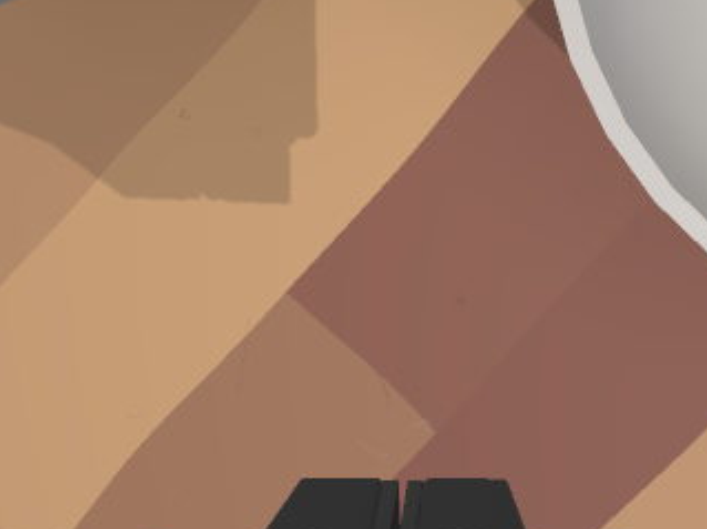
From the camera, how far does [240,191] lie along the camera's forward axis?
218 millimetres

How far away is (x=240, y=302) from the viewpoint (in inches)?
8.79

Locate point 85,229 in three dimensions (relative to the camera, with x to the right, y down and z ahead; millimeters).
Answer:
(-44, -6, 224)

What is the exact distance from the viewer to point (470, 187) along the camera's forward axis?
212mm

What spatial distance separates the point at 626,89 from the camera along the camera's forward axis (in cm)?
17.3

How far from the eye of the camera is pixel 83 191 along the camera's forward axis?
0.223 metres

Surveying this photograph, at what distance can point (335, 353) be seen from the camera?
0.223m

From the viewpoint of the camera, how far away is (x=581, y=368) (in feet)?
0.712

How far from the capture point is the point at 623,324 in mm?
214

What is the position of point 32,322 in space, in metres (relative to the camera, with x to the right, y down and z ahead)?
(-0.054, 0.010, 0.230)

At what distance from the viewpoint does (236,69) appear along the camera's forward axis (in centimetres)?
21.3

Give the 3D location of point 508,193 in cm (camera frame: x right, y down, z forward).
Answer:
(2.5, -1.1, 21.1)
